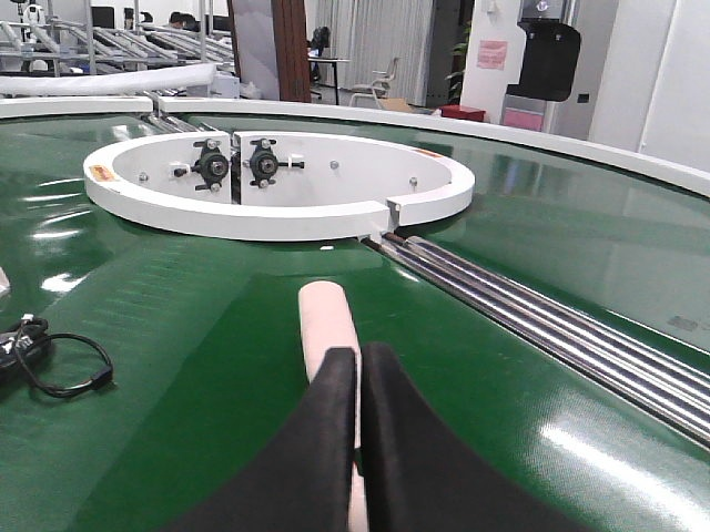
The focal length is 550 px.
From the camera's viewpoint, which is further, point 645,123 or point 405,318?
point 645,123

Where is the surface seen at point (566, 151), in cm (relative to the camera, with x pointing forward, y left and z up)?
(144.6, -55.7, 25.5)

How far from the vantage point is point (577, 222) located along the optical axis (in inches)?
34.62

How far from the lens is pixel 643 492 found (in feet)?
1.116

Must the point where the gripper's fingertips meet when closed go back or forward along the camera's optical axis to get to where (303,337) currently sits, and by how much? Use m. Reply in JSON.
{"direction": "forward", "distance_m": 0.266}

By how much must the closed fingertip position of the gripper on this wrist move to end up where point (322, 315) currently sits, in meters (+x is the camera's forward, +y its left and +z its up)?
(0.283, 0.024, -0.020)

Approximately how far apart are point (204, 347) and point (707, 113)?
360.6cm

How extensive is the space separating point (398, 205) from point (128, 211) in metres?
0.352

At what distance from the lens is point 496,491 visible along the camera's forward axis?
6.5 cm

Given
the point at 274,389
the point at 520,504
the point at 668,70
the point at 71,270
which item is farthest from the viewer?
the point at 668,70

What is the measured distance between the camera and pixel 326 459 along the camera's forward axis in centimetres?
7.4

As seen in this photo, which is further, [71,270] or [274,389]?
[71,270]

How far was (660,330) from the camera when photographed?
55.2 centimetres

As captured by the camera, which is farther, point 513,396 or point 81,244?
point 81,244

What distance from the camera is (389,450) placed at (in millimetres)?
76

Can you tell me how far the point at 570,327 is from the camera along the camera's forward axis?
1.763 ft

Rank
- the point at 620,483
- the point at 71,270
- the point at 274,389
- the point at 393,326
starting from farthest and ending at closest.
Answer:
the point at 71,270 > the point at 393,326 > the point at 274,389 > the point at 620,483

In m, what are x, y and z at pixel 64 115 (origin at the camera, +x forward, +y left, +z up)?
(1.406, 0.738, 0.339)

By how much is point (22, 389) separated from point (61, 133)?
0.977 metres

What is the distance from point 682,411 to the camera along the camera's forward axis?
424mm

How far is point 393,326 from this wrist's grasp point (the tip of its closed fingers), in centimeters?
39.7

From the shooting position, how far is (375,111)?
177.4cm

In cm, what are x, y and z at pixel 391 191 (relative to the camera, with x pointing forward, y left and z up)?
(116.3, -7.8, 12.2)

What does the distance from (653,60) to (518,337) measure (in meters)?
3.529

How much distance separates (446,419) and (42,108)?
134.6 cm

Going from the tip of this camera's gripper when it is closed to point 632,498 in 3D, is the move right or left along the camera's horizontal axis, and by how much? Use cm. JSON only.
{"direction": "right", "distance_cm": 16.9}

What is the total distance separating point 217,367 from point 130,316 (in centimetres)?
11.8
